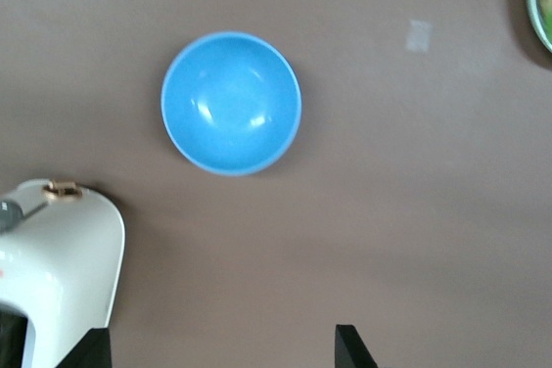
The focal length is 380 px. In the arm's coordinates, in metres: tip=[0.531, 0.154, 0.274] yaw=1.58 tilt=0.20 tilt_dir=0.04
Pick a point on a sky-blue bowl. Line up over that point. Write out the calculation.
Sky-blue bowl: at (231, 102)
Spot straight below the gripper: (237, 174)
Error right in the picture: about -0.003 m
Error up in the picture: about 0.083 m
Picture right, in the arm's axes = (cos(yaw), sin(yaw)) = (cos(1.58), sin(1.58)) = (-0.009, 1.000)
Picture up, in the arm's axes = (-sin(yaw), cos(yaw)) = (-1.000, -0.009)
Move = error right * picture right + error up * picture up = -0.003 * (-0.009, 1.000) + 0.083 * (-1.000, -0.009) = (-0.083, -0.004) m
Goal = tip + move = (0.531, 0.154) + (-0.083, -0.004) = (0.448, 0.150) m
Distance to move = sqrt((-0.083)^2 + (-0.004)^2) = 0.083 m
Already lined up (within 0.02 m)? 0.083 >= 0.02, so no
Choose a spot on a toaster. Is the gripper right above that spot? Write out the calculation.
Toaster: at (31, 259)
Spot straight below the gripper: (237, 174)
Error right in the picture: about -0.157 m
Error up in the picture: about -0.025 m
Picture right, in the arm's axes = (cos(yaw), sin(yaw)) = (cos(1.58), sin(1.58)) = (-0.009, 1.000)
Picture up, in the arm's axes = (-sin(yaw), cos(yaw)) = (-1.000, -0.009)
Move = error right * picture right + error up * picture up = -0.157 * (-0.009, 1.000) + (-0.025) * (-1.000, -0.009) = (0.026, -0.157) m
Goal = tip + move = (0.531, 0.154) + (0.026, -0.157) = (0.557, -0.003) m
Distance to move = sqrt(0.026^2 + (-0.157)^2) = 0.159 m
Lined up (within 0.02 m)? 0.159 >= 0.02, so no
